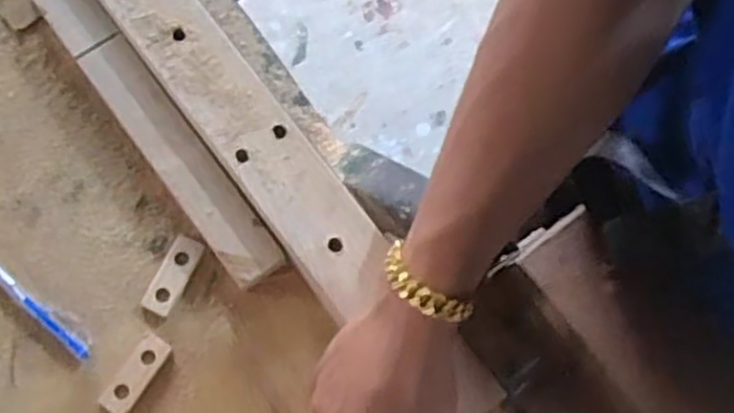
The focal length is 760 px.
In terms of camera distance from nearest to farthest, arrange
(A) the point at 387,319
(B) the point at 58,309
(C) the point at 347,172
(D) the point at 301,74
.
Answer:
(A) the point at 387,319 < (B) the point at 58,309 < (C) the point at 347,172 < (D) the point at 301,74

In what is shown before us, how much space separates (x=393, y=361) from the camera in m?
0.365

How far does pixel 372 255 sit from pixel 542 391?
153 mm

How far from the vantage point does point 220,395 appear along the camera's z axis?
0.455m

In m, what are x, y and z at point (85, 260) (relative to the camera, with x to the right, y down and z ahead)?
(-0.178, 0.034, 0.469)

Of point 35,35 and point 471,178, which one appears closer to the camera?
point 471,178

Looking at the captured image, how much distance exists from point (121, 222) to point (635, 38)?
1.043 feet

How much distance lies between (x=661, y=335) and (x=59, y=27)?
416 mm

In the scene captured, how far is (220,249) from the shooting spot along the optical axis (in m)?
0.461

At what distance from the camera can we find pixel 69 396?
0.444 m

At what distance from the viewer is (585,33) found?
0.321m

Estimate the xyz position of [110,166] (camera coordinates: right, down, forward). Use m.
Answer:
(-0.168, -0.026, 0.489)

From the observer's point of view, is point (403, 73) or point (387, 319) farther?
point (403, 73)

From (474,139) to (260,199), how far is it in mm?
168

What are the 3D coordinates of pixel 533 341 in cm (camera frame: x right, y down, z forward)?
(11.0, 9.0, 50.7)

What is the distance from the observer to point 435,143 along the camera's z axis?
1.304 metres

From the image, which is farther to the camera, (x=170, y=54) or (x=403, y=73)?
(x=403, y=73)

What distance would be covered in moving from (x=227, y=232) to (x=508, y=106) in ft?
0.664

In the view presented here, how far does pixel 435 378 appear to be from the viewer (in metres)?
0.369

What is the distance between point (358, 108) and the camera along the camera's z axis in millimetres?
1311

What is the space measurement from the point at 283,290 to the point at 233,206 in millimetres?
63

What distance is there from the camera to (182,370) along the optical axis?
1.495 ft

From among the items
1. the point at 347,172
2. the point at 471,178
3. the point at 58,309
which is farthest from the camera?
the point at 347,172
